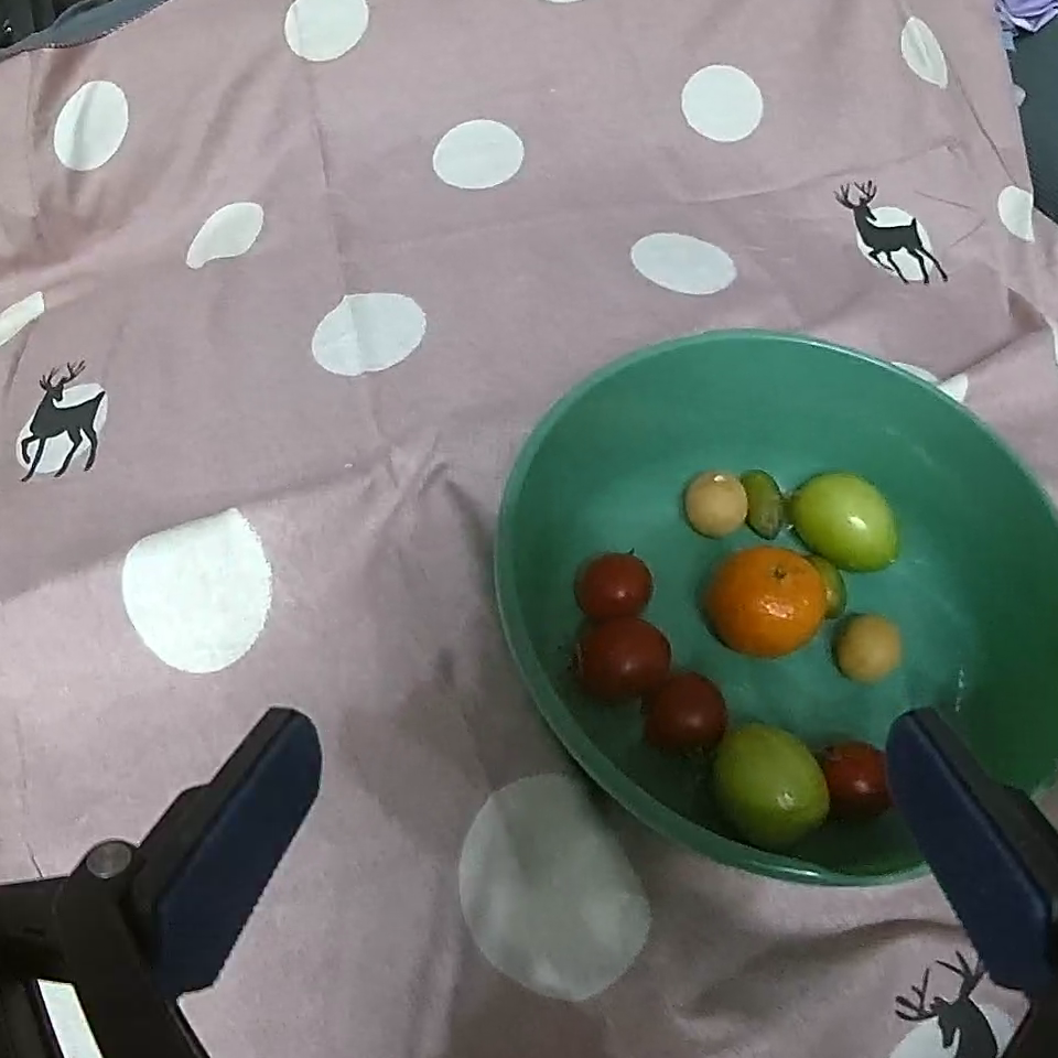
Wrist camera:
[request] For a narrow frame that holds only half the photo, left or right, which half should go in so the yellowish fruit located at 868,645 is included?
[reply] right
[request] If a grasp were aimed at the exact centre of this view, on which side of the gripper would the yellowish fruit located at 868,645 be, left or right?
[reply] right
